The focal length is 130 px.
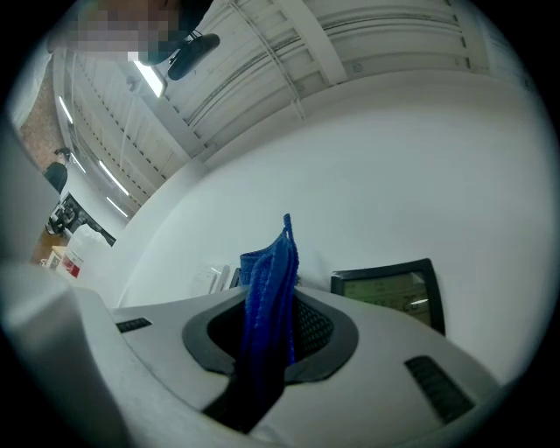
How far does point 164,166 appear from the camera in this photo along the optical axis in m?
1.805

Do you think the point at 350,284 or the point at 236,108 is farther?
the point at 236,108

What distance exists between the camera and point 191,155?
1.322 meters

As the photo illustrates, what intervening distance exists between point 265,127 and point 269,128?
4.0 centimetres

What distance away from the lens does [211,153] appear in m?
1.414

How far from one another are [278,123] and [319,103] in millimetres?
325

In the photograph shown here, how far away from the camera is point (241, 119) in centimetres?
116.9

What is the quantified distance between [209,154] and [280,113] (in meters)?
1.054

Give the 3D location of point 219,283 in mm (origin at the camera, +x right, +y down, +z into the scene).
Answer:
(-89, 88, 172)

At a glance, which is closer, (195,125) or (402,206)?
(402,206)

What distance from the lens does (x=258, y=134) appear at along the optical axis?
95.3 cm

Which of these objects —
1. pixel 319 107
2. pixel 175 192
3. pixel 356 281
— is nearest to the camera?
pixel 356 281

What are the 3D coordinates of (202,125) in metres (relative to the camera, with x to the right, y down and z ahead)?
(-0.952, -1.181, 1.259)

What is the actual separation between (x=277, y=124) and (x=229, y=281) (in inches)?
41.66

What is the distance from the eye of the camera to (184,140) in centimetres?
122.8

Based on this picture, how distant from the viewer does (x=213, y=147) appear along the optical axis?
143.7cm

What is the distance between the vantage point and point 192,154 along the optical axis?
133.1cm
